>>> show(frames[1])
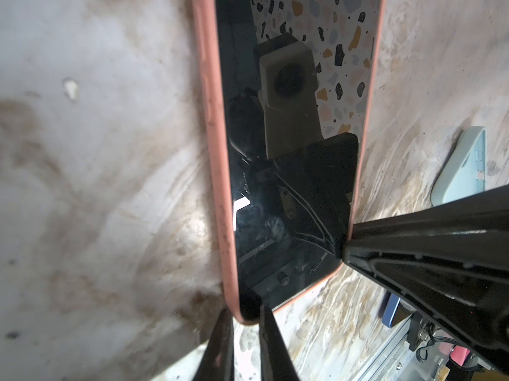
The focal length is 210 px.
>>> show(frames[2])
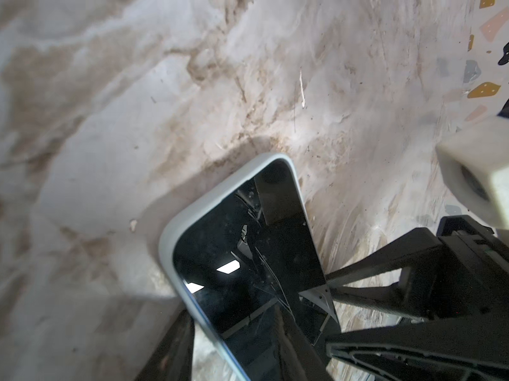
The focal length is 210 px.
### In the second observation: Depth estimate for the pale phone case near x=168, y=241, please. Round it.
0.08 metres

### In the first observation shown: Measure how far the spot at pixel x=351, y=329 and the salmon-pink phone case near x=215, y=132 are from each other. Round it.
0.19 metres

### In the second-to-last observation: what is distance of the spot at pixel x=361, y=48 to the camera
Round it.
0.09 metres

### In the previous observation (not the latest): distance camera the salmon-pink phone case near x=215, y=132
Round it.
0.06 metres

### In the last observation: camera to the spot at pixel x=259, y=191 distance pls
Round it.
0.10 metres

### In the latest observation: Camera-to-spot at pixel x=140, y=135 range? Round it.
0.07 metres

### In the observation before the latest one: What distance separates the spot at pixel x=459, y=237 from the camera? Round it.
0.09 metres

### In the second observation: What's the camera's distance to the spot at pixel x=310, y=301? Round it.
0.13 metres

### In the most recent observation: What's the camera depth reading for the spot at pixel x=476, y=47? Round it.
0.47 metres

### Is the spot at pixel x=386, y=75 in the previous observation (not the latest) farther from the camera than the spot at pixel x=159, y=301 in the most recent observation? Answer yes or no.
yes

